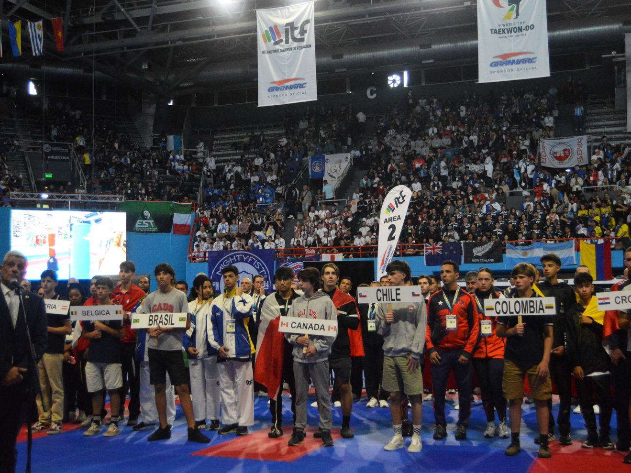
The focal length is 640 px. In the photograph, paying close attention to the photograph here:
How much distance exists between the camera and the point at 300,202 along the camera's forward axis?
26.3 meters

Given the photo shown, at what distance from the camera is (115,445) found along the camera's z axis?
22.2 ft

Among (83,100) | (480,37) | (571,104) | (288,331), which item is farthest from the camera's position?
(83,100)

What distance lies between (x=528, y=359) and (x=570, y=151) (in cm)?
1983

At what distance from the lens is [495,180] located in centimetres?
2314

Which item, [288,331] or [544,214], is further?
[544,214]

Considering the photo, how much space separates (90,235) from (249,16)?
11131 mm

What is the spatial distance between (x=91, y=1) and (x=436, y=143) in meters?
15.7

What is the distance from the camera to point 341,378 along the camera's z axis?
702 cm

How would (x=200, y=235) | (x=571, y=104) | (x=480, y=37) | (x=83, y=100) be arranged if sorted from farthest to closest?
(x=83, y=100), (x=571, y=104), (x=200, y=235), (x=480, y=37)

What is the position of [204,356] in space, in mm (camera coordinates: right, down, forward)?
(-1308, 1415, 7493)

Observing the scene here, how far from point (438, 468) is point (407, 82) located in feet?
93.5

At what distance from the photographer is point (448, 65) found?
3152 centimetres

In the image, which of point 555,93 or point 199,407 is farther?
point 555,93

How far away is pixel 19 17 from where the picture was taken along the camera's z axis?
1026 inches

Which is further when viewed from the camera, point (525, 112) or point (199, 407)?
point (525, 112)

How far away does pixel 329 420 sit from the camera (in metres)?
6.66

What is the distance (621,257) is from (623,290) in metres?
12.2

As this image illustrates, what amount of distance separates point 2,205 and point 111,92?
15.2 metres

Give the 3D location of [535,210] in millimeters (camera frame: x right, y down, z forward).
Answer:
(6649, -781, 19487)

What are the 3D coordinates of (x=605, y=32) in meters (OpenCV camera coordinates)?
(11.49, -8.10, 25.63)

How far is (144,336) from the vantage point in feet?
24.8

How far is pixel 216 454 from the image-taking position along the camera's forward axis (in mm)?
6376
